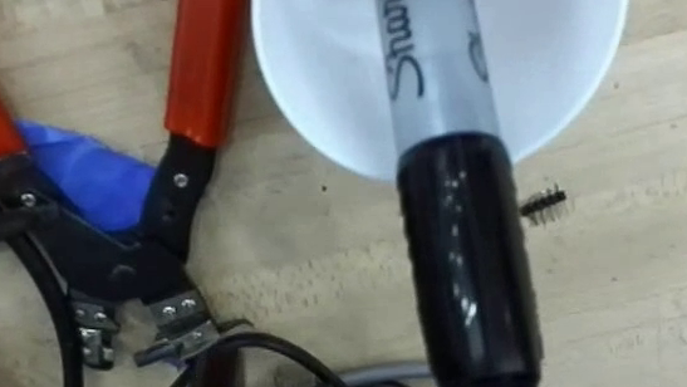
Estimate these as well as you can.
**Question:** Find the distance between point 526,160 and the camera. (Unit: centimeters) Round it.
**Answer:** Roughly 29 cm.

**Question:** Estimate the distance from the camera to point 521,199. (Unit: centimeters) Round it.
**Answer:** Roughly 30 cm.

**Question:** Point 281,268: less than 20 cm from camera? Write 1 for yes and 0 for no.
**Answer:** 0

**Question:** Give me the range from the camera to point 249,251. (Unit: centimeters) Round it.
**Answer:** Roughly 30 cm.

